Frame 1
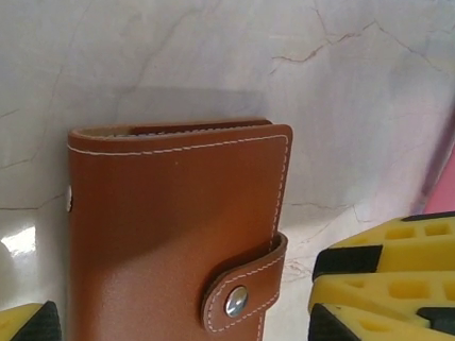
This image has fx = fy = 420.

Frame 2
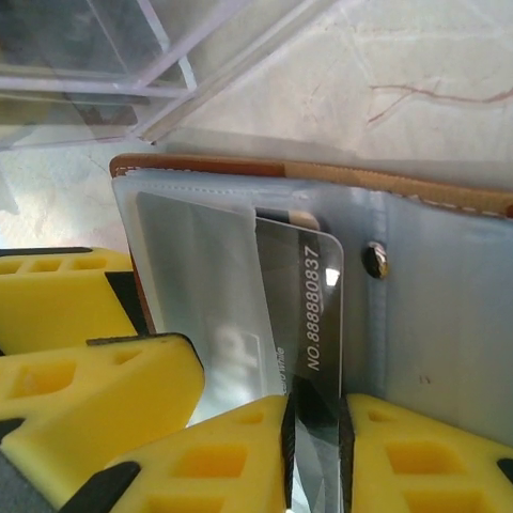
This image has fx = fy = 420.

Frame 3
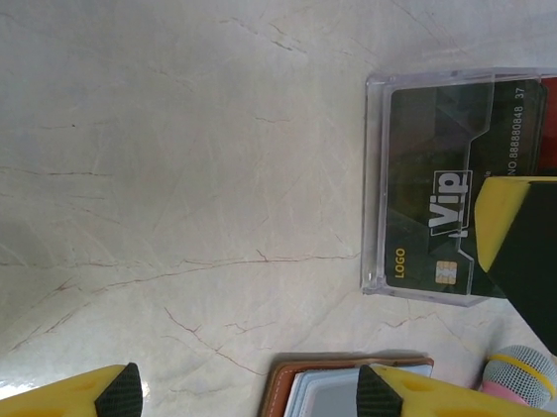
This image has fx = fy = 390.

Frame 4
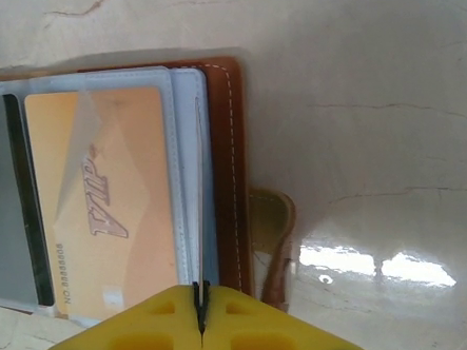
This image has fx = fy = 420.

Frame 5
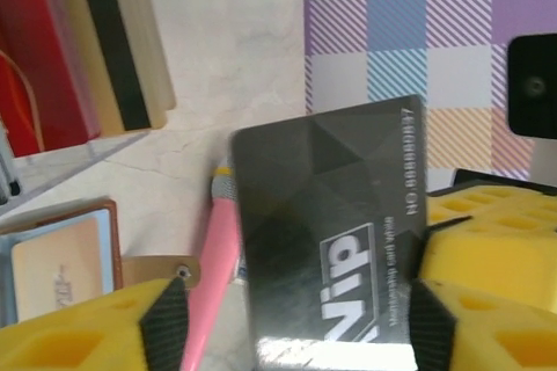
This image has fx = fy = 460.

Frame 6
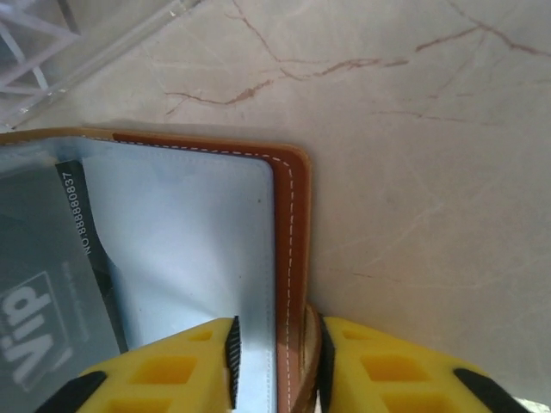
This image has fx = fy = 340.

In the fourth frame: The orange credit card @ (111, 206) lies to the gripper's left.
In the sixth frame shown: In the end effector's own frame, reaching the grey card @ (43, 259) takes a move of 7.0cm left, 1.4cm up and 1.5cm forward.
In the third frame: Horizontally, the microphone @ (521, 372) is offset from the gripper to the right.
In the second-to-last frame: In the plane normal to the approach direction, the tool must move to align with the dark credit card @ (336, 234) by 0.9cm right and 0.7cm up.
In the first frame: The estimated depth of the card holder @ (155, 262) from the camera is 10.4cm.
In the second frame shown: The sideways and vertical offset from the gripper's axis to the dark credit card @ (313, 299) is 0.0cm left and 3.1cm up.
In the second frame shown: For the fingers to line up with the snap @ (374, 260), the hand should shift 1.0cm right.
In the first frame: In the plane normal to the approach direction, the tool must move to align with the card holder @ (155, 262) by 0.7cm left and 0.6cm up.
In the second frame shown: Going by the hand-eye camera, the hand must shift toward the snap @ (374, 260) up.
